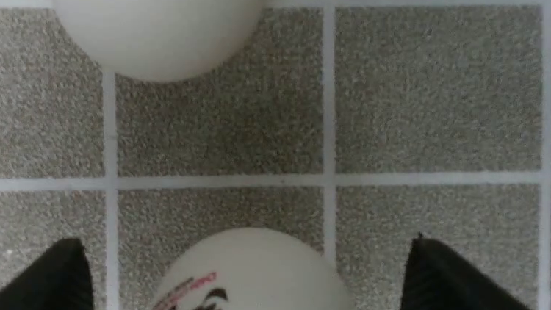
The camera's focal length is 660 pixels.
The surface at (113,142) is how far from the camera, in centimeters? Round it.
14
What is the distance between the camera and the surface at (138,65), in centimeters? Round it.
11
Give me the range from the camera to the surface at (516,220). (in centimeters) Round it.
15
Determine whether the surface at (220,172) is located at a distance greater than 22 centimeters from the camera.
No.
